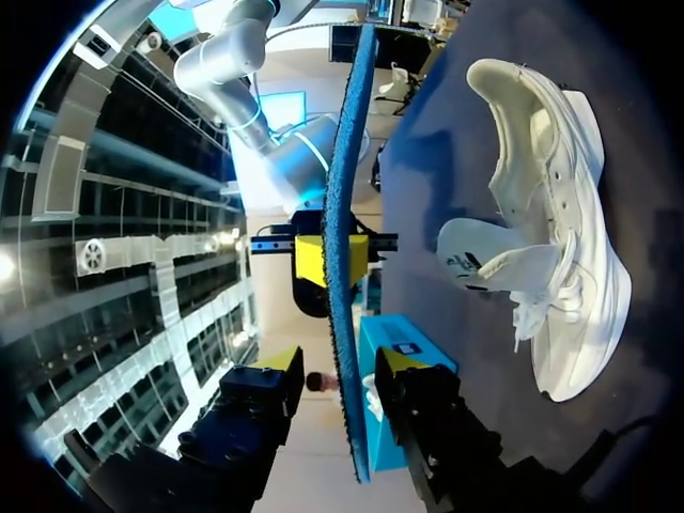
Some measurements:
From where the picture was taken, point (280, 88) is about 1873 millimeters away.
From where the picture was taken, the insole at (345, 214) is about 70 millimeters away.
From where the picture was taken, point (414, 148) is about 549 millimeters away.
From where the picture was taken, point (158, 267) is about 3537 millimeters away.
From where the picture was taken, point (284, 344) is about 2622 millimeters away.
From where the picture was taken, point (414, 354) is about 413 millimeters away.
